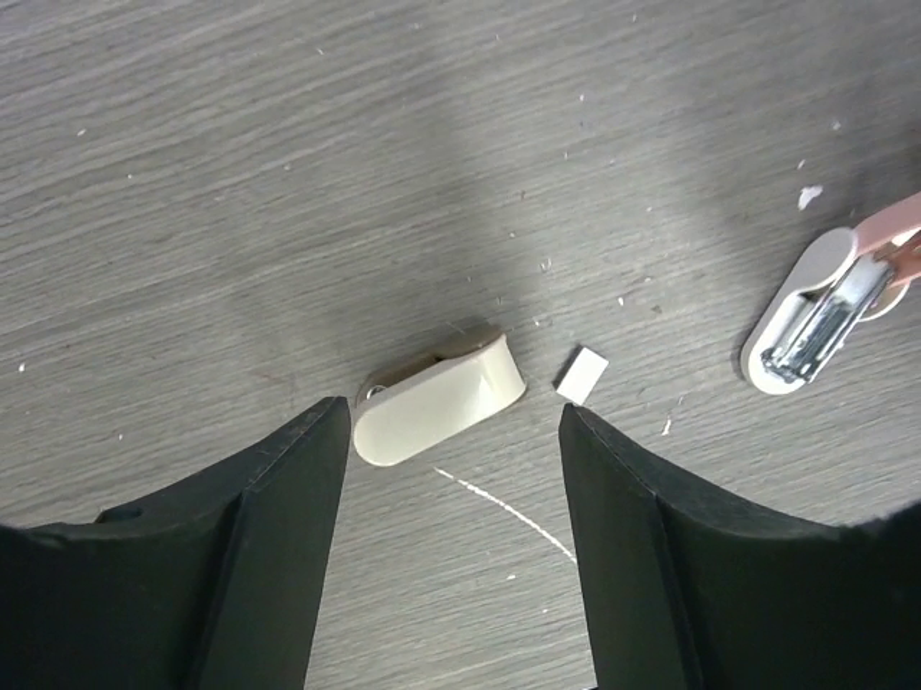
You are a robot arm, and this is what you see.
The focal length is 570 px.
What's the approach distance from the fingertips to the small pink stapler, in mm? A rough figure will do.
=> 70 mm
